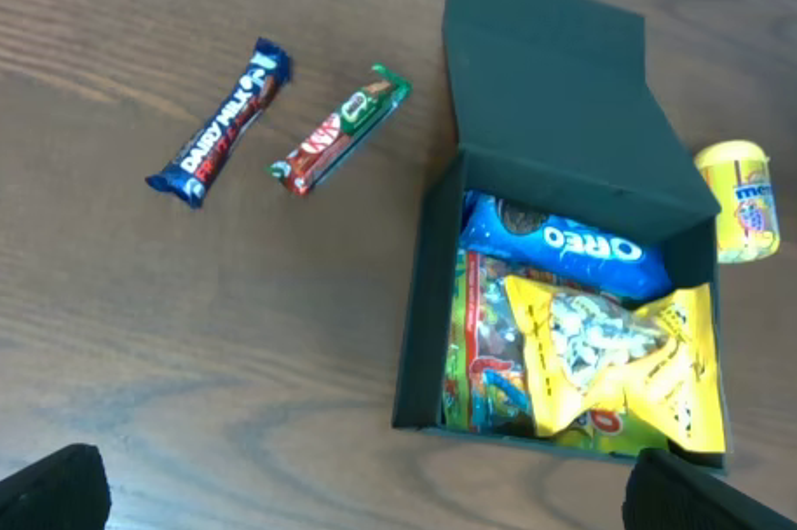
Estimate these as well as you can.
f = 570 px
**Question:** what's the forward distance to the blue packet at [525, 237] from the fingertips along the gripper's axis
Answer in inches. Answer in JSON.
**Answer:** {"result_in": 11.9}

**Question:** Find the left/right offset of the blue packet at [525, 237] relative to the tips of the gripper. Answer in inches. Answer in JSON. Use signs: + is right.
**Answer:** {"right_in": 4.6}

